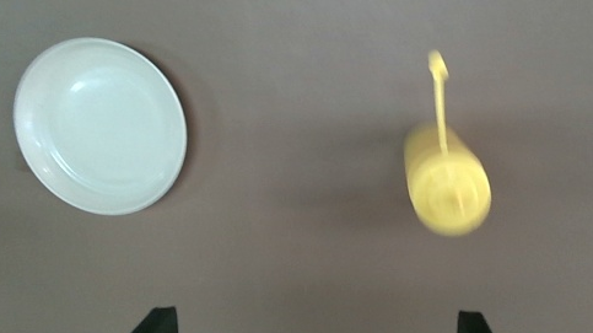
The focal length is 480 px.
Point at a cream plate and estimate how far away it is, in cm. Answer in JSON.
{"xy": [100, 123], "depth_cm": 54.6}
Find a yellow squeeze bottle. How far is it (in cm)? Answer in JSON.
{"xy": [449, 189], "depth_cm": 36.1}
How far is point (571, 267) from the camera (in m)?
0.548
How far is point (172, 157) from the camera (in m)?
0.540
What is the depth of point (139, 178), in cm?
55.6
